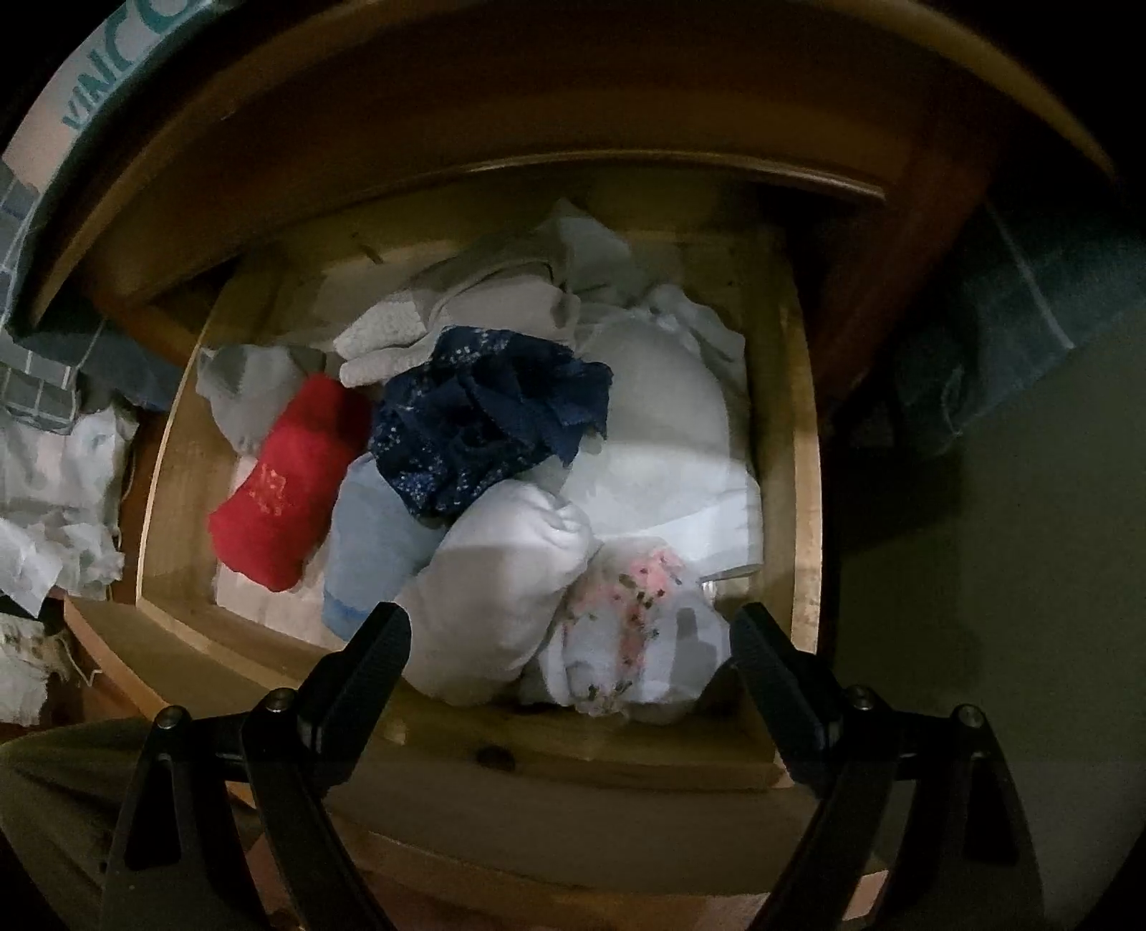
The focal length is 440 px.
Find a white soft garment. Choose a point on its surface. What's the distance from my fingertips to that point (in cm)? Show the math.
Where the fingertips would meet: pixel (575, 609), depth: about 12.9 cm
White soft garment: pixel (483, 602), depth: about 15.1 cm
Forward = object depth - fingertip depth = 15.1 - 12.9 = 2.2 cm
Right of the fingertips: about -3.2 cm
Down from the fingertips: about 0.4 cm
Distance = sqrt(forward^2 + right^2 + down^2) = sqrt(2.2^2 + (-3.2)^2 + 0.4^2) = 3.9 cm
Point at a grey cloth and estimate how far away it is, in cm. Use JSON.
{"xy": [248, 386], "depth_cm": 21.8}
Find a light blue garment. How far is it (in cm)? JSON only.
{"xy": [379, 544], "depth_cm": 18.2}
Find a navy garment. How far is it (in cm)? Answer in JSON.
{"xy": [499, 402], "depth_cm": 13.6}
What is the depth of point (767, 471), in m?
0.17
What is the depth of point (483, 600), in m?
0.15
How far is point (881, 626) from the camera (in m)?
0.25
